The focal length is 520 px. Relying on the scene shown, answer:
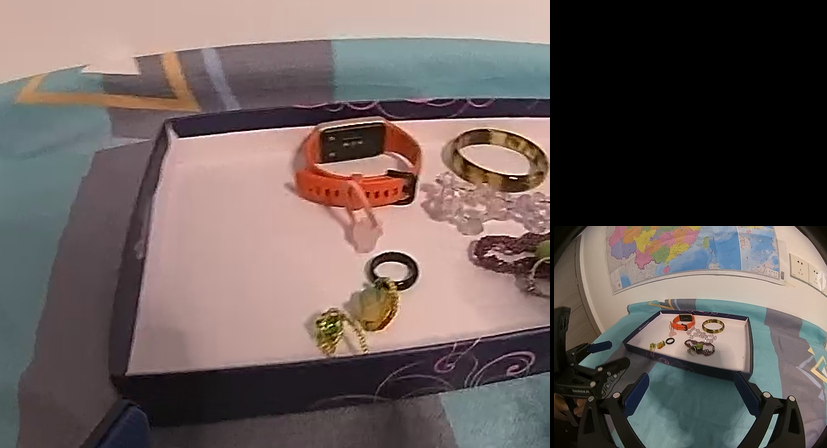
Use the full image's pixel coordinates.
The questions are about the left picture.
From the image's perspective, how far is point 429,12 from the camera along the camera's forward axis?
14.12 inches

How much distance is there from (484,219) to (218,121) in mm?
162

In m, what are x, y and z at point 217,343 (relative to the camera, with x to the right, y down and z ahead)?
(-0.024, 0.047, 0.205)

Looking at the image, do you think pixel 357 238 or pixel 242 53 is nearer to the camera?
pixel 357 238

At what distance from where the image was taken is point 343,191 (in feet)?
0.863

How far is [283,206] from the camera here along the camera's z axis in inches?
10.82

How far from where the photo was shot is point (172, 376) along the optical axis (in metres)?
0.159

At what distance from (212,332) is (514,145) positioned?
228mm

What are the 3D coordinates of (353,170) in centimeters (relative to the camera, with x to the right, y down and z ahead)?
(4.5, -3.1, 29.8)

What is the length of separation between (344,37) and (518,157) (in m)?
0.155

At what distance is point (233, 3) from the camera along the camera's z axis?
1.160ft

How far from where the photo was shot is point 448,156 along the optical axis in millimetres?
300

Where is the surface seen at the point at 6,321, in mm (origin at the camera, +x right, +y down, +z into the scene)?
(-132, 44, 226)

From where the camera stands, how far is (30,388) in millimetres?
194

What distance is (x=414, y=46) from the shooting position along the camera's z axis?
0.362 metres

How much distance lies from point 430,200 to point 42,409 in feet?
0.697

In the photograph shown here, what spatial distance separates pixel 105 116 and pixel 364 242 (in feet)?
0.770

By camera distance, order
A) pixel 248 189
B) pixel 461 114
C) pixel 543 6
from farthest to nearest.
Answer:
pixel 543 6
pixel 461 114
pixel 248 189

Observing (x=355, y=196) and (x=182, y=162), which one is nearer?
(x=355, y=196)

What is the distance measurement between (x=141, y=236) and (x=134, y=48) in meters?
0.200

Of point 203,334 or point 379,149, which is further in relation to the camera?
point 379,149

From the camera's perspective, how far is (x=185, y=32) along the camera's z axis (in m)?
0.364

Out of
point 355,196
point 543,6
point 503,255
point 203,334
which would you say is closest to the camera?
point 203,334
